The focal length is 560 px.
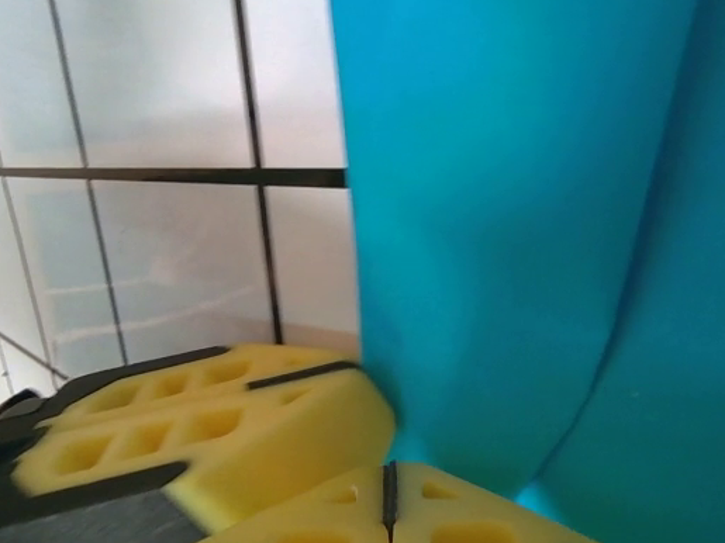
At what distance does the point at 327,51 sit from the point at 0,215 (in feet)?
0.822

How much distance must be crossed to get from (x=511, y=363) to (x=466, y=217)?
0.025 meters

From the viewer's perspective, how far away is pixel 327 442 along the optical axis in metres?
0.097

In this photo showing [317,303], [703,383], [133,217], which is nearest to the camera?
[703,383]

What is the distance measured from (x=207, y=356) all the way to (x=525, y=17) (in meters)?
0.095

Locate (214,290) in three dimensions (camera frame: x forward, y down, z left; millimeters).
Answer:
(155, 5, 41)

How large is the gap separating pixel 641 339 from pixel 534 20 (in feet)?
0.150

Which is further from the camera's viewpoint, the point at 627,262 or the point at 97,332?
the point at 97,332

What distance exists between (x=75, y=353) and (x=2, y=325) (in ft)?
0.404

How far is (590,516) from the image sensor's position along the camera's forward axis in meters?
0.088

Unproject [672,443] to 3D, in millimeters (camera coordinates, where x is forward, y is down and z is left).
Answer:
(76, 24, -44)

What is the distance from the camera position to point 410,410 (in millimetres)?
108

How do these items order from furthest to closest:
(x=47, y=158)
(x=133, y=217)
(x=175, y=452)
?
(x=47, y=158) > (x=133, y=217) > (x=175, y=452)

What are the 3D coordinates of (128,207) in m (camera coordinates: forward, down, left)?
(0.180, -0.020, 0.075)

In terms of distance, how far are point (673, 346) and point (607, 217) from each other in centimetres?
2.0

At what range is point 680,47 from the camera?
0.065 m

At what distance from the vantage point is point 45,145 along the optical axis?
0.218 m

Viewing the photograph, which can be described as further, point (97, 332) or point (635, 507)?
point (97, 332)

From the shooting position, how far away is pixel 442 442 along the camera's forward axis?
104 mm

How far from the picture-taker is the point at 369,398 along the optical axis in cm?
10.4

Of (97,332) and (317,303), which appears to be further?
(97,332)

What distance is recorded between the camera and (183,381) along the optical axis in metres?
0.121

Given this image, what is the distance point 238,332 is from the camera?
152 millimetres
